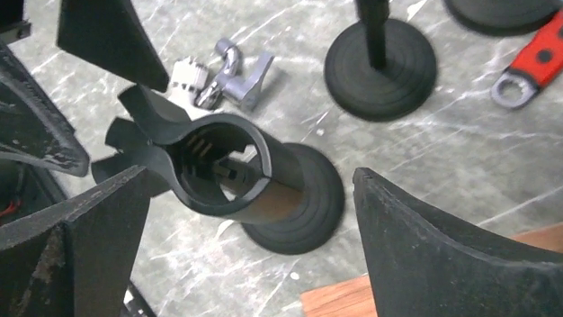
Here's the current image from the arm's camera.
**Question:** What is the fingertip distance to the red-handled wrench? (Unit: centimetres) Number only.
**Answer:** 33.7

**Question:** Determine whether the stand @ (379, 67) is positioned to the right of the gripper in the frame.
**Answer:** yep

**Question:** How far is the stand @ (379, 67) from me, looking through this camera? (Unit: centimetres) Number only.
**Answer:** 37.8

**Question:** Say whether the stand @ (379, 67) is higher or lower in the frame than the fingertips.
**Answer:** higher

